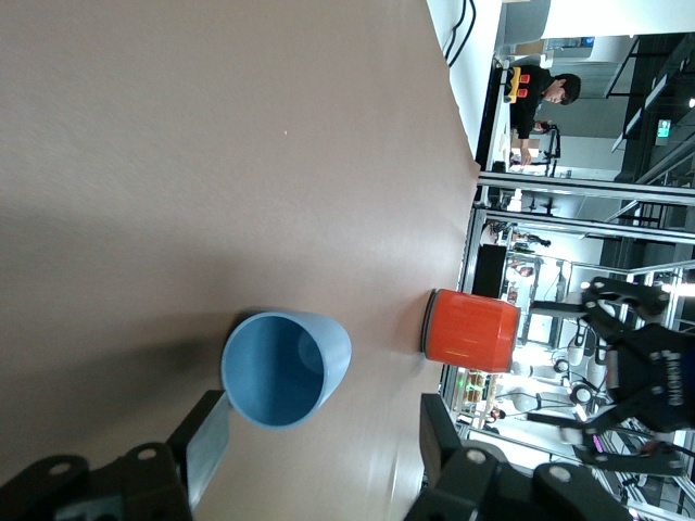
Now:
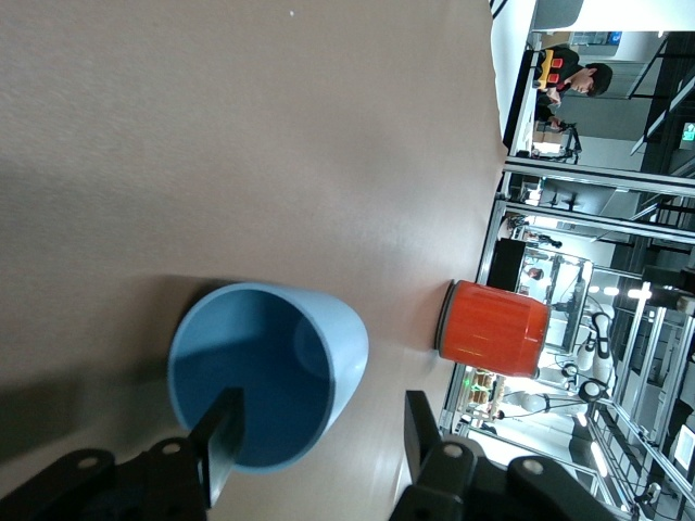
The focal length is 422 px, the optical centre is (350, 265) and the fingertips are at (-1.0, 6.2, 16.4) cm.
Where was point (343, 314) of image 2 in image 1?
[331, 327]
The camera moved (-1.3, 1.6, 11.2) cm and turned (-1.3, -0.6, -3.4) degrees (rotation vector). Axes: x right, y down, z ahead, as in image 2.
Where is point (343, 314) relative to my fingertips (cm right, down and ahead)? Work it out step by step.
Match in image 1: (331, 327)
Lens distortion: small, but the parallax is too slight for a reliable depth
Depth by eye ≈ 22.5 cm
Right of the camera = (x - centre x) · depth / focal length = (343 - 350) · 22.5 / 422 = -0.4 cm
Down from the camera = (y - centre y) · depth / focal length = (314 - 265) · 22.5 / 422 = 2.6 cm
From the fingertips = (right, down, depth) - fingertips = (-0.4, 2.6, 22.5) - (-1.0, 6.2, 16.4) = (0.6, -3.6, 6.1) cm
Between the fingers? no
